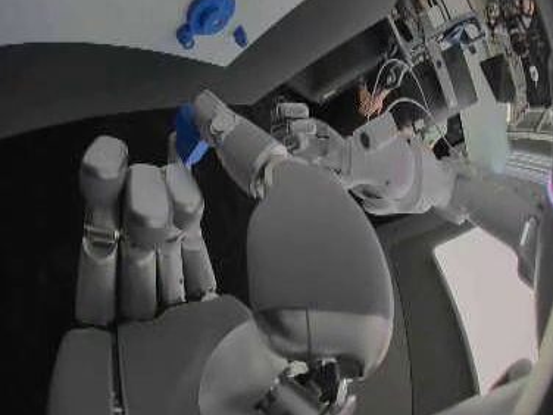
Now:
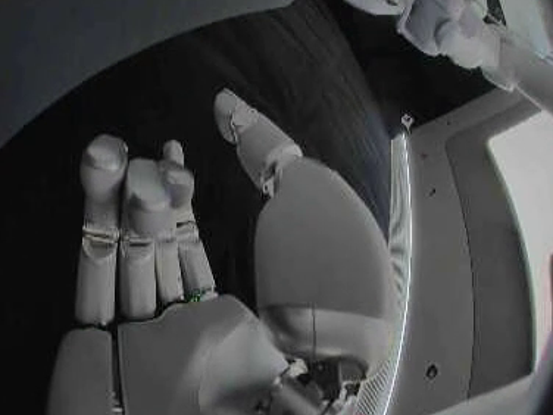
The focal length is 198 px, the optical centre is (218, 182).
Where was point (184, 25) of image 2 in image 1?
[124, 108]
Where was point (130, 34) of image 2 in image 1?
[55, 107]
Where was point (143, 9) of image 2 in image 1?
[69, 87]
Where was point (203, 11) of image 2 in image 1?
[147, 98]
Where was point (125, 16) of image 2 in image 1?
[48, 91]
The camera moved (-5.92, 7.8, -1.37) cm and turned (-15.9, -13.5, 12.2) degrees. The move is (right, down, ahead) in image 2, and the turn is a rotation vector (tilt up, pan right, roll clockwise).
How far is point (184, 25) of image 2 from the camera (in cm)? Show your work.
Match in image 1: (124, 108)
Lens distortion: too large to triangulate
Depth by eye ≈ 34.7 cm
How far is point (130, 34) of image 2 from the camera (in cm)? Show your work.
Match in image 1: (55, 107)
Lens distortion: too large to triangulate
Depth by eye ≈ 25.2 cm
